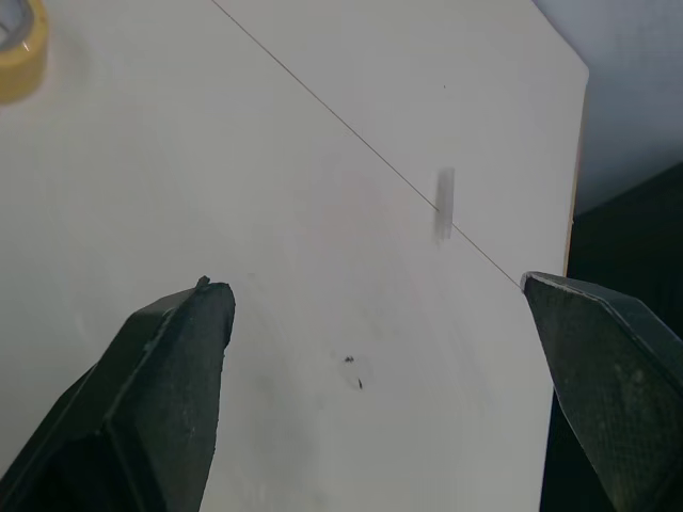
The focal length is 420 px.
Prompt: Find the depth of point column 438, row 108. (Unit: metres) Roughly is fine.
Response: about 0.32 m

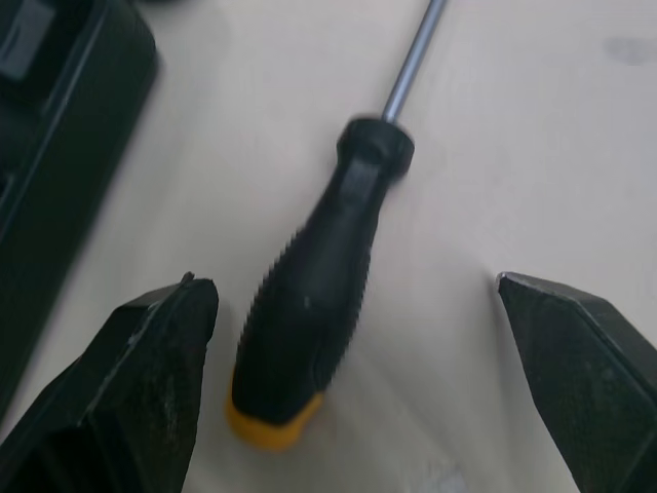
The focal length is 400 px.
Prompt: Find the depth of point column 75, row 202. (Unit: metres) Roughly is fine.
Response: about 0.11 m

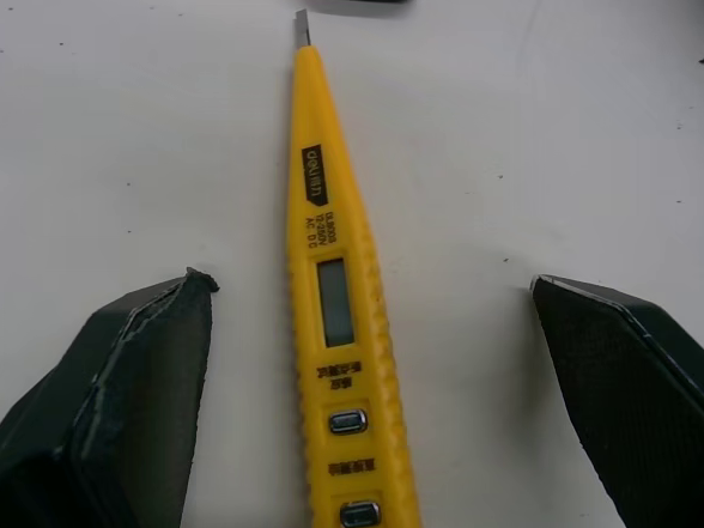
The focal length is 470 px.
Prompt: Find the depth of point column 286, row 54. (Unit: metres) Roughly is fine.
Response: about 0.12 m

